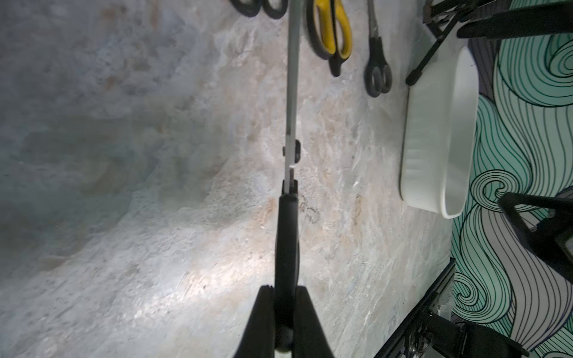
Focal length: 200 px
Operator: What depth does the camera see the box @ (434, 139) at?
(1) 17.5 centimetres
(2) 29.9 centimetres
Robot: (2) 29.9 centimetres
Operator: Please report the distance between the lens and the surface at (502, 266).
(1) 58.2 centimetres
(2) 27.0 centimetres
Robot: (1) 58.2 centimetres
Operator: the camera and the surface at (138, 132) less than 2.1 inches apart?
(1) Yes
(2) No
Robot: (2) No
